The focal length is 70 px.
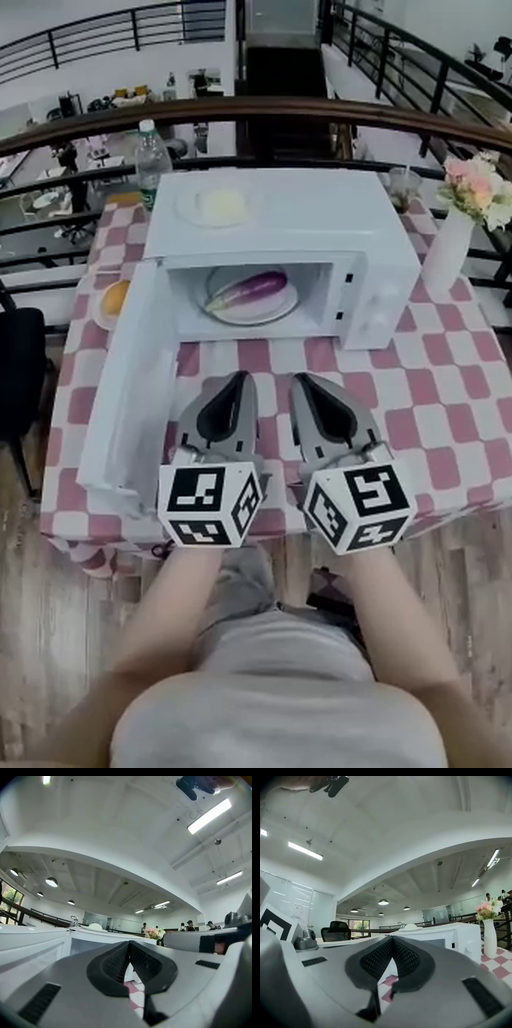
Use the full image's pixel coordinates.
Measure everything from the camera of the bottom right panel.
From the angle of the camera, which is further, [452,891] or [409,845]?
[452,891]

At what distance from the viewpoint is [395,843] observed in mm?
1637

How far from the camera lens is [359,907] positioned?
5.662 metres

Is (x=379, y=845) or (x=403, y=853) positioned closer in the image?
(x=403, y=853)

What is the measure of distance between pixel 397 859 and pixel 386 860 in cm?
32.7

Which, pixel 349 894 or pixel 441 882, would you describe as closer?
pixel 349 894

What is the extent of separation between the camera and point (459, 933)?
0.183 metres

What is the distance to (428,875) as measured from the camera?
3326 millimetres

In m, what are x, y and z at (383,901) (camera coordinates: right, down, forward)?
(-0.113, -0.037, 3.726)

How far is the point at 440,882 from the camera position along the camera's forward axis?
364.9 centimetres

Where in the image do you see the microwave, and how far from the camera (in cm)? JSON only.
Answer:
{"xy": [445, 935], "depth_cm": 23.6}

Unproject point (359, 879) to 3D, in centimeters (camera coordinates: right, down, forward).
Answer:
(-85.6, -71.8, 225.7)

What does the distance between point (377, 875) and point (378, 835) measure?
1.592 metres

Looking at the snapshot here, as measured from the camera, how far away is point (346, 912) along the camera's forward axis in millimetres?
5214

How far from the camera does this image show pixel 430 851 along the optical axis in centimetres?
102.1

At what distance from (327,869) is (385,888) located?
126.57 inches

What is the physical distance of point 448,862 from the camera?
228.2 centimetres

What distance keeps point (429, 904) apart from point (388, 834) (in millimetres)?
4651
